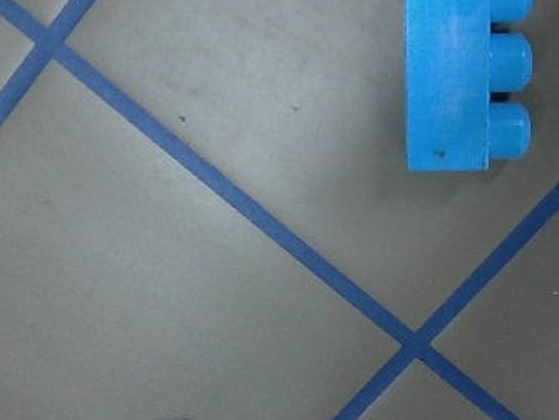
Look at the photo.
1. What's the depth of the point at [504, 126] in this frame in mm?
343 millimeters
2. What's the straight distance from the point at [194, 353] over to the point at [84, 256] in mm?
77 millimeters
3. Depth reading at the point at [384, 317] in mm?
402 millimeters
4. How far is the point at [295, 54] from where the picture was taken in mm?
371 millimeters
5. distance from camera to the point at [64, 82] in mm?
391 millimeters
